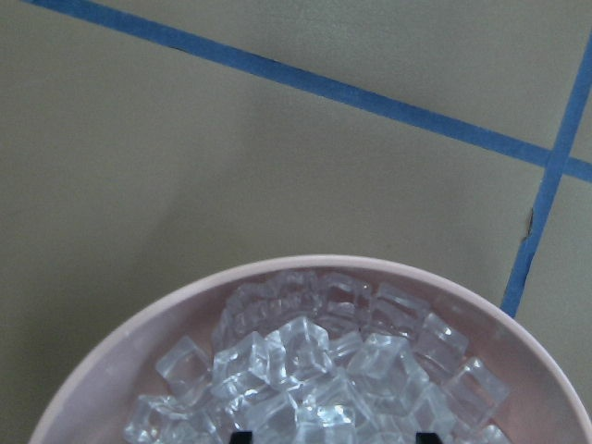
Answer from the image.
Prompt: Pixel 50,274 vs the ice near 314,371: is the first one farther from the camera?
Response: yes

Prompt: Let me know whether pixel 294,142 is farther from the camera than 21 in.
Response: no

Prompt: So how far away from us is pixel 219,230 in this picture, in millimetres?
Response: 228

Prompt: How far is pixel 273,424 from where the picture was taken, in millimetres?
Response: 170

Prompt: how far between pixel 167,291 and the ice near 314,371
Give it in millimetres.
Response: 95

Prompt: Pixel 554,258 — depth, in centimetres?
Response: 24.0

